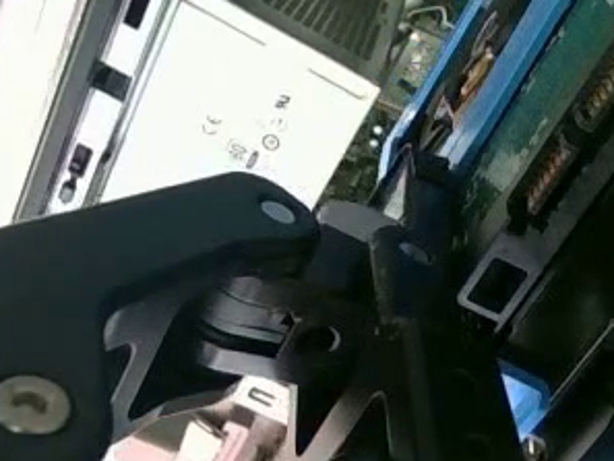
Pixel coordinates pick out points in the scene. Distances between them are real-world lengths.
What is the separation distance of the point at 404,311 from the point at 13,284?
44 mm

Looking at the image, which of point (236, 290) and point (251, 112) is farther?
point (251, 112)

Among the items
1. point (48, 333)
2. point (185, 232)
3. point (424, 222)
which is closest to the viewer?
point (48, 333)

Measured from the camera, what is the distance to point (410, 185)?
0.15 metres

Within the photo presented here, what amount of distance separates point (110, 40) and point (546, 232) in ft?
0.72

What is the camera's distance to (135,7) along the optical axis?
0.30 metres

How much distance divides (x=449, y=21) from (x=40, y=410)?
0.38 metres

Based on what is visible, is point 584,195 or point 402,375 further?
point 584,195

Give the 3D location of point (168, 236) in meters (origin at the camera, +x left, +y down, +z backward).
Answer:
(0.016, 0.001, -0.099)

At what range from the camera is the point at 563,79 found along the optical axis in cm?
12.7

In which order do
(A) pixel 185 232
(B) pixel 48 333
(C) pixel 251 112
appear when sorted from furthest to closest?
(C) pixel 251 112 > (A) pixel 185 232 > (B) pixel 48 333

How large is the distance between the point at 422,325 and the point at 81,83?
0.24 metres

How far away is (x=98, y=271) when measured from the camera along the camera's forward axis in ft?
0.29

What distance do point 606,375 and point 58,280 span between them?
7.8cm

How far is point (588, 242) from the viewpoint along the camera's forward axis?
0.12 m

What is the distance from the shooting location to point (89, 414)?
0.240ft

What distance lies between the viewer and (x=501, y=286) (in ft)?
0.41

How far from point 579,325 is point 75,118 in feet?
0.78

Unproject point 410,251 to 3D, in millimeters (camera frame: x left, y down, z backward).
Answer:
(-15, 3, -118)

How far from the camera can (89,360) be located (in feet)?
0.26

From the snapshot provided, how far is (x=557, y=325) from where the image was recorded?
125 millimetres

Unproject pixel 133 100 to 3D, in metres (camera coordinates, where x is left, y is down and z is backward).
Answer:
(0.063, -0.048, -0.322)

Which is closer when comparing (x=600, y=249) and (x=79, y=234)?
(x=79, y=234)
